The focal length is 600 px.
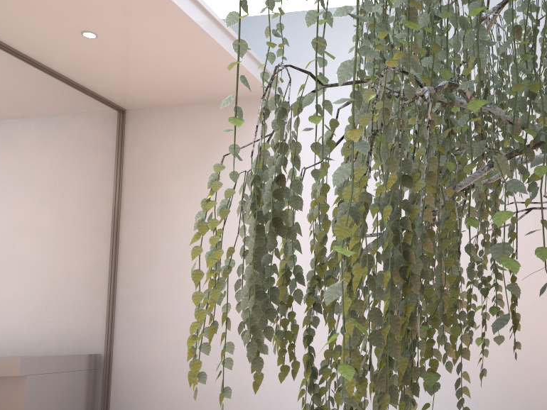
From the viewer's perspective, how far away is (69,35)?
3.74m

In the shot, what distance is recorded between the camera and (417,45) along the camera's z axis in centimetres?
80

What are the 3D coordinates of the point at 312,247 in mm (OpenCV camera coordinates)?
(78, 86, 1235)

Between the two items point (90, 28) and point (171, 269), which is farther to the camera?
point (171, 269)

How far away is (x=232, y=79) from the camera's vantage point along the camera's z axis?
412 centimetres

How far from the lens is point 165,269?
4.39m

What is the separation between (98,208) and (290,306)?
3455 millimetres

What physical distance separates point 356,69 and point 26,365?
11.4ft

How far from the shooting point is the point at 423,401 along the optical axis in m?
3.49

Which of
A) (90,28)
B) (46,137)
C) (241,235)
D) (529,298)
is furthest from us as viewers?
(46,137)

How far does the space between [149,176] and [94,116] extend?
1.62ft

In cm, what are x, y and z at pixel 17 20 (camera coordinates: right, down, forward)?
(-124, -91, 363)

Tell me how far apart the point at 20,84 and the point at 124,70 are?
0.53 m

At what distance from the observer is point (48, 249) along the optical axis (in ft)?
13.2

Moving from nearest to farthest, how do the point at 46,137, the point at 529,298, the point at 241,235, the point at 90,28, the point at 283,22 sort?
the point at 241,235, the point at 529,298, the point at 90,28, the point at 46,137, the point at 283,22

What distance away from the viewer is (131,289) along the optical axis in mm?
4461

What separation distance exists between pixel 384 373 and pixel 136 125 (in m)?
3.99

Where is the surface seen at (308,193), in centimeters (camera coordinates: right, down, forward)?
(23, -8, 409)

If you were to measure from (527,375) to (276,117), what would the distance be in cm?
297

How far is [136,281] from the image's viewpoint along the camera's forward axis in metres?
4.46

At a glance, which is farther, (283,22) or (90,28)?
(283,22)

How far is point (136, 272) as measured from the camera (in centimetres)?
447

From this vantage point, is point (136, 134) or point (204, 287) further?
point (136, 134)
